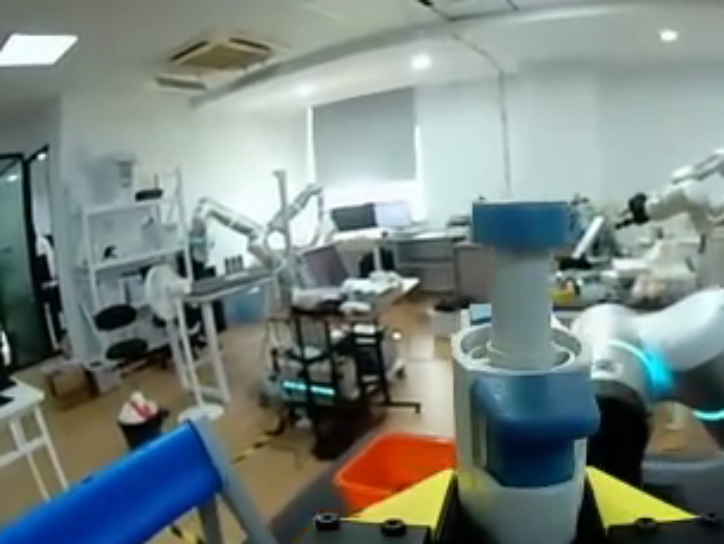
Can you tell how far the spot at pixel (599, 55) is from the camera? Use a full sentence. Seen from the camera, the spot at pixel (599, 55) lies at a depth of 4.36 metres.
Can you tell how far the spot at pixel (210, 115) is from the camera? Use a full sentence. Seen from the camera, the spot at pixel (210, 115) lies at a depth of 5.48 metres.
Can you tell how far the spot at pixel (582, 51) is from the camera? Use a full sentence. Seen from the camera, the spot at pixel (582, 51) lies at a depth of 4.19 metres.
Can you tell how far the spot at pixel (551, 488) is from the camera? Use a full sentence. Seen from the camera, the spot at pixel (551, 488) lies at a depth of 0.08 metres.
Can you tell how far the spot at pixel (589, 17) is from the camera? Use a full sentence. Seen from the camera, the spot at pixel (589, 17) lies at a depth of 3.26 metres.
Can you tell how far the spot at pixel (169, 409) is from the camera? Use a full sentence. Seen from the camera, the spot at pixel (169, 409) lies at a depth of 3.24 metres.
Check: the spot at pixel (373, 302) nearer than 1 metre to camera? no
